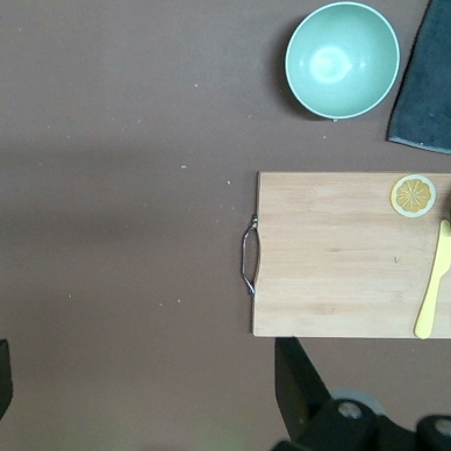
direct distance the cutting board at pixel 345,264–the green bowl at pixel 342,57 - 27.5 cm.
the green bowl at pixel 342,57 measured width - 13.4 cm.
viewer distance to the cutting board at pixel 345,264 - 61.3 cm.
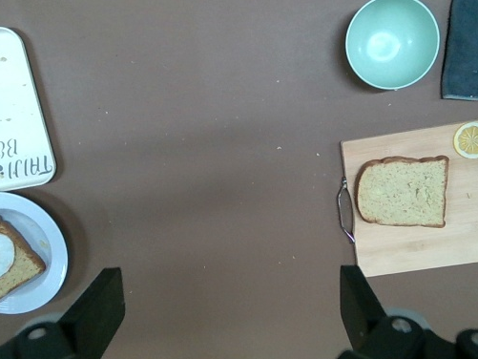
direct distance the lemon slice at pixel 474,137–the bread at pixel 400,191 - 14.3 cm.
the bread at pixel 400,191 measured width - 14.6 cm.
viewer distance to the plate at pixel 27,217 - 62.3 cm.
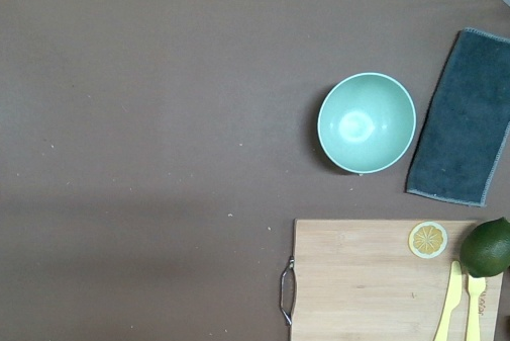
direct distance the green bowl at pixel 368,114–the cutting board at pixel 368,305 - 29.2 cm.
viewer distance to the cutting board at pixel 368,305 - 61.9 cm.
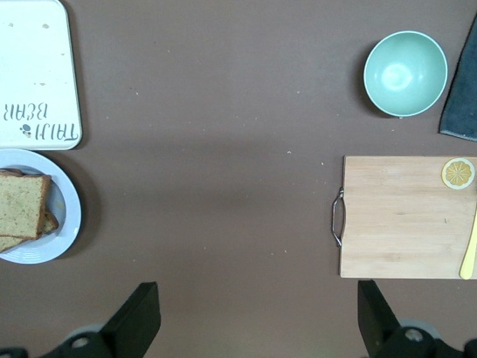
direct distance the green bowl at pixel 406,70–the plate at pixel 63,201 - 66.2 cm.
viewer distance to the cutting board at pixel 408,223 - 62.4 cm.
